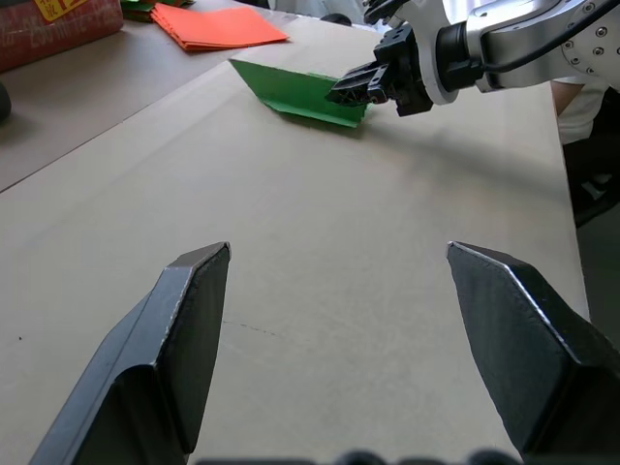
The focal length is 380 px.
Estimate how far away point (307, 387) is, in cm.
18.7
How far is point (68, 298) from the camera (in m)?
0.207
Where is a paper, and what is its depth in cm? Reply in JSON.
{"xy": [292, 92], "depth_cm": 37.5}
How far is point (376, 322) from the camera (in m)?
0.217
